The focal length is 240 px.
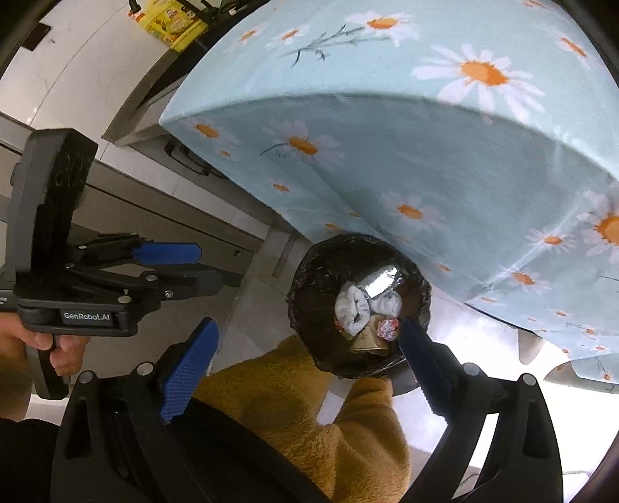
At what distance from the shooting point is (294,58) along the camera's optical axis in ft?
0.341

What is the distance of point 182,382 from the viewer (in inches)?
2.78

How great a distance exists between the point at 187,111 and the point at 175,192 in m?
0.669

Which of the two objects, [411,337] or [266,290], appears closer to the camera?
[411,337]

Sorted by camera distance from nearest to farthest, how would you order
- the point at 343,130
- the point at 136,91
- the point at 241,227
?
the point at 343,130 < the point at 136,91 < the point at 241,227

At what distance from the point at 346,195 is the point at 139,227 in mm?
750

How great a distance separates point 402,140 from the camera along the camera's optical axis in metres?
0.097

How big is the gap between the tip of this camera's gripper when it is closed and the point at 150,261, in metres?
0.137

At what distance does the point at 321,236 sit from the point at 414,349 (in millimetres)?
410

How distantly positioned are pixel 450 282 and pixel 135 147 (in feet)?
2.774

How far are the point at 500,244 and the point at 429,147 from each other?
0.329 ft

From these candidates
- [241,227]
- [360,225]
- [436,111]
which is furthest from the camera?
[241,227]

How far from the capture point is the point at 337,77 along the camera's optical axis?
0.084 m

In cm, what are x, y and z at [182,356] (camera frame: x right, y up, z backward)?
(-4.8, -3.9, -7.7)

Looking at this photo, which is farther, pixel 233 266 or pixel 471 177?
pixel 233 266

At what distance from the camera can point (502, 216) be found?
101 millimetres

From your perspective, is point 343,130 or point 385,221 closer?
point 343,130

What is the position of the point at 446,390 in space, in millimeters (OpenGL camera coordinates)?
(48, -46, -62)

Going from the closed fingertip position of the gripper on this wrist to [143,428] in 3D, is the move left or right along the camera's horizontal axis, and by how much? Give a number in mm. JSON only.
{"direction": "left", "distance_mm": 48}

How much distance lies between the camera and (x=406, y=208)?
174 mm

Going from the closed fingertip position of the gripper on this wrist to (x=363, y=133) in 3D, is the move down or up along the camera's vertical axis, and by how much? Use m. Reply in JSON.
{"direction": "up", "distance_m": 0.099}

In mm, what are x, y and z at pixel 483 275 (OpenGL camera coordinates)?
(196, -21, -211)

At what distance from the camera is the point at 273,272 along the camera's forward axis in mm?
1115

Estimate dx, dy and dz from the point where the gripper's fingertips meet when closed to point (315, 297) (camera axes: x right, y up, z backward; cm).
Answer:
(1.6, -4.6, -34.6)

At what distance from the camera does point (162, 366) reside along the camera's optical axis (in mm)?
70

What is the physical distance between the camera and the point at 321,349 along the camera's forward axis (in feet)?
1.351

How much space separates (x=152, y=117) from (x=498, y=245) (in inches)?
16.31
